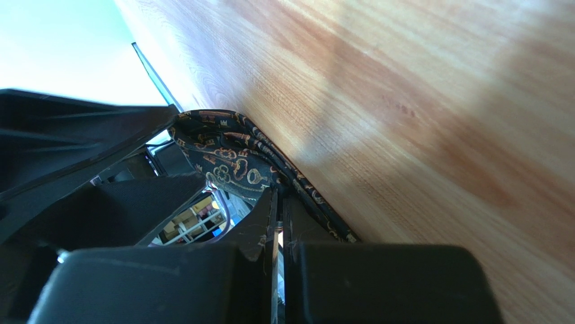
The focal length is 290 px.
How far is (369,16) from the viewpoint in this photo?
0.053 m

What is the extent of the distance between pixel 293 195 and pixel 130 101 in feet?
2.176

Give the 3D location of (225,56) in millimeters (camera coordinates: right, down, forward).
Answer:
(-27, -49, 136)

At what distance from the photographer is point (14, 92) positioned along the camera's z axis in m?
0.136

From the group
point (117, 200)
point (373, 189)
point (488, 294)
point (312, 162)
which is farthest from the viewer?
point (117, 200)

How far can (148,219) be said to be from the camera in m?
0.181

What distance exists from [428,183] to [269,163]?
88 mm

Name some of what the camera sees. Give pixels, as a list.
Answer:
- tie (233, 162)

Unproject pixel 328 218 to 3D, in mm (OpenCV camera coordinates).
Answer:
(18, 24, 120)

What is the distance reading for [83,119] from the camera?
0.141 meters

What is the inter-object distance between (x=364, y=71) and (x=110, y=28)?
2.277ft

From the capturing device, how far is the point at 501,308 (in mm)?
64

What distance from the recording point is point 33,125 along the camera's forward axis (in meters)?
0.137

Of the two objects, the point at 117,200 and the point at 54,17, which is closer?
the point at 117,200

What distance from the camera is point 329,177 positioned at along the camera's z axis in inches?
4.27

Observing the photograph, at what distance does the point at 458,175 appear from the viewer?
0.181ft

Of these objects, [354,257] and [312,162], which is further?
[312,162]

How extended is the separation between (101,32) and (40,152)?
58.7 centimetres
